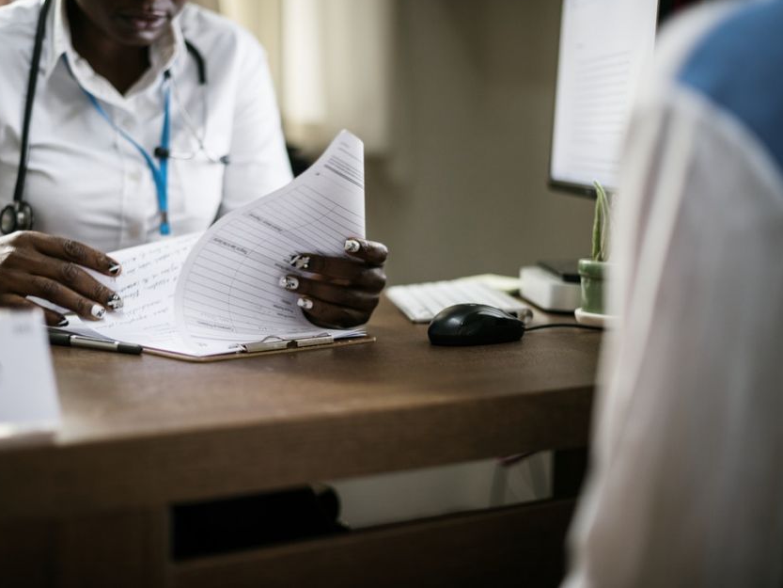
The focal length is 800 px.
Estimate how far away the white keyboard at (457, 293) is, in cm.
104.5
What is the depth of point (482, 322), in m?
0.832
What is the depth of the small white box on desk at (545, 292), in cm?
99.8
